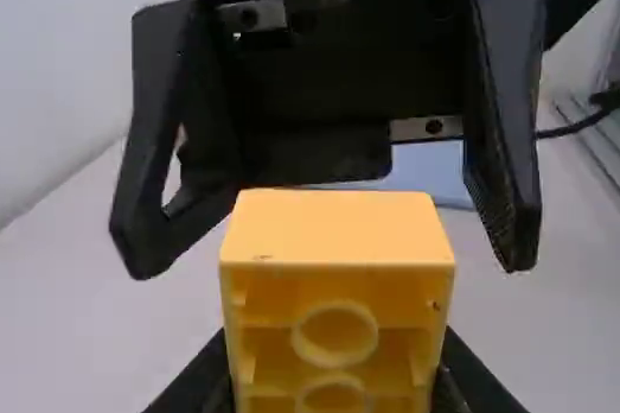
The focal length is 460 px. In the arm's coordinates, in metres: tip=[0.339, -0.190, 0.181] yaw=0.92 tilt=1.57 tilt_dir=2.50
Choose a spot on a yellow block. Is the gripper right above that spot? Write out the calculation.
Yellow block: at (336, 284)
Where the gripper would land: (333, 337)
Error right in the picture ≈ 0.001 m
Error up in the picture ≈ -0.018 m (measured in the arm's xy plane; from this camera angle, the point appears above the landing spot)
Picture right, in the arm's axes = (cos(yaw), sin(yaw)) = (cos(0.92), sin(0.92)) = (0.606, 0.796)
Picture up, in the arm's axes = (-sin(yaw), cos(yaw)) = (-0.796, 0.606)
Move = error right × picture right + error up × picture up = 0.001 × (0.606, 0.796) + (-0.018) × (-0.796, 0.606) = (0.015, -0.010) m
Target = tip + move = (0.339, -0.190) + (0.015, -0.010) = (0.354, -0.200) m
Length of the move = √(0.015² + (-0.010)²) = 0.018 m
Lined up (within 0.02 m)? 0.018 < 0.02, so yes
